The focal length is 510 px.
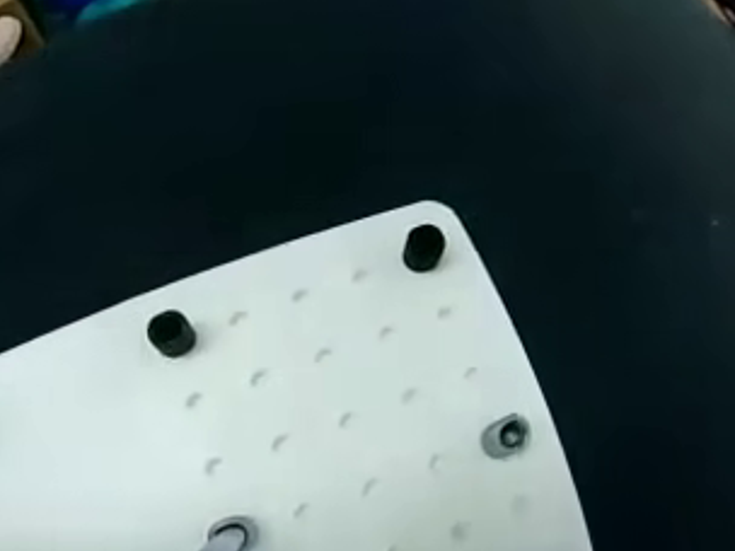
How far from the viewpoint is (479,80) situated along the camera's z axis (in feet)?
0.715

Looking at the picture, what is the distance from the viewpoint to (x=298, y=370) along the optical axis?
144 mm

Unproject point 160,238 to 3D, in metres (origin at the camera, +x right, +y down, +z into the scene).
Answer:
(-0.070, -0.015, 0.167)

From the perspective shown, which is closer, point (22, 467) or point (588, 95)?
point (22, 467)

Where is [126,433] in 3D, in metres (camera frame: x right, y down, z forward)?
(-0.069, 0.045, 0.130)

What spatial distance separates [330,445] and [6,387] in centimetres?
10.7

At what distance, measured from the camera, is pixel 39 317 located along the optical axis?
0.493 feet

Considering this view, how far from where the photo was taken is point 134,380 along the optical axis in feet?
0.451

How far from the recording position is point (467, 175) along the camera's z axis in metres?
0.191

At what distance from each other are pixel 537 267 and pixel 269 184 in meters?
0.099

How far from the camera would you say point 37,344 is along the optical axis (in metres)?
0.139

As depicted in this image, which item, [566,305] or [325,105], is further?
[325,105]

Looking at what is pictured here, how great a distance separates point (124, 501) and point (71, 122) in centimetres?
16.6

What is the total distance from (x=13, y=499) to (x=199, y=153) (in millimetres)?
141

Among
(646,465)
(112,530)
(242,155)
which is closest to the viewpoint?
(112,530)

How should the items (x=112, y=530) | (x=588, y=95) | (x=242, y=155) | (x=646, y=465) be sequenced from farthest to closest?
(x=588, y=95), (x=242, y=155), (x=646, y=465), (x=112, y=530)

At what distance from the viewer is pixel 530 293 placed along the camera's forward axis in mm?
171

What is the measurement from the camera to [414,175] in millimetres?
188

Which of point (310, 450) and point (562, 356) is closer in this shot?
point (310, 450)

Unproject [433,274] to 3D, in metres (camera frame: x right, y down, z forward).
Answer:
(0.021, -0.001, 0.163)

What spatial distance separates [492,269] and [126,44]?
19.8cm

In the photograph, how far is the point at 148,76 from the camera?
0.207 meters

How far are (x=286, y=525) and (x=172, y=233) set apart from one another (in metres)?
0.105
